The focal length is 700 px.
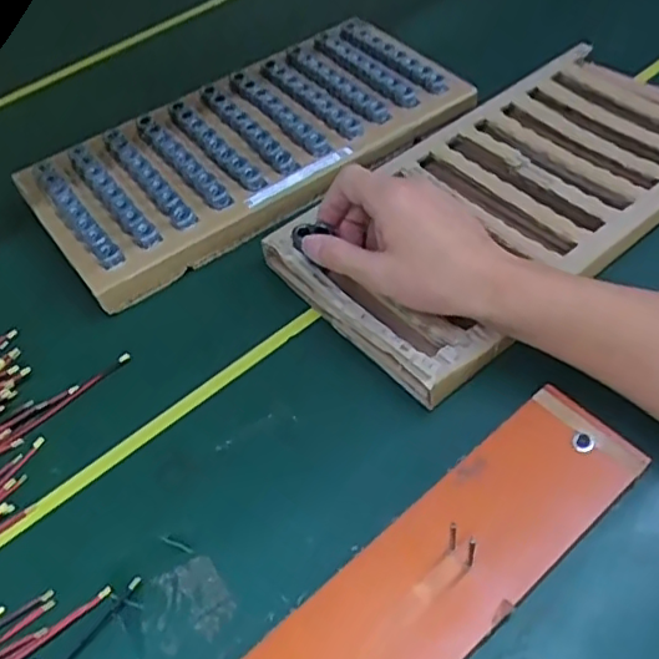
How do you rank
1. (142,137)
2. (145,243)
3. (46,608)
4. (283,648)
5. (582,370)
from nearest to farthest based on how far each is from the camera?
1. (283,648)
2. (46,608)
3. (582,370)
4. (145,243)
5. (142,137)

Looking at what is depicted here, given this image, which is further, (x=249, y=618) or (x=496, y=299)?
(x=496, y=299)

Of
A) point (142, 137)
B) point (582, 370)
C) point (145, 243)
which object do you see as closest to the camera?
point (582, 370)

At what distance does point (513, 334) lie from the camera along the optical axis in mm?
423

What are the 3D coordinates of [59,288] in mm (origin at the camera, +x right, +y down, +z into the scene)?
(-200, -30, 515)

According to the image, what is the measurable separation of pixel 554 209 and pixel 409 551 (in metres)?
0.276

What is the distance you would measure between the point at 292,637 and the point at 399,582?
0.060 m

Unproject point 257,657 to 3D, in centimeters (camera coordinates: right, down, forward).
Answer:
(-3.5, 15.7, 33.5)

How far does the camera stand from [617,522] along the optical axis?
0.373m

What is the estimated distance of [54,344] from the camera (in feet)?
1.589

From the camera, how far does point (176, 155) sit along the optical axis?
0.570 metres

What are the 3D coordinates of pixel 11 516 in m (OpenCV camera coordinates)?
(-0.187, 0.110, 0.411)

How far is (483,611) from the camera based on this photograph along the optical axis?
0.346 meters

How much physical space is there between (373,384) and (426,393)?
1.72 inches

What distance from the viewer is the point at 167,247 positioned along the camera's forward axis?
0.516 m

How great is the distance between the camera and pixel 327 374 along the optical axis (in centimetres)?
46.1

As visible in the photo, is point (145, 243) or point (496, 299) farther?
point (145, 243)

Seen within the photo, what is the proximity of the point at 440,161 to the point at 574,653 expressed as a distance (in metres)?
0.360

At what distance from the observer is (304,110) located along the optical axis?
1.970 ft

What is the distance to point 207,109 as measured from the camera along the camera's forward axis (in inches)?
24.12

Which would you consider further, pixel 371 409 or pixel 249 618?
pixel 371 409

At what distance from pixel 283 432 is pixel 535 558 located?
16.3 cm

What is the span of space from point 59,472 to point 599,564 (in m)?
0.317
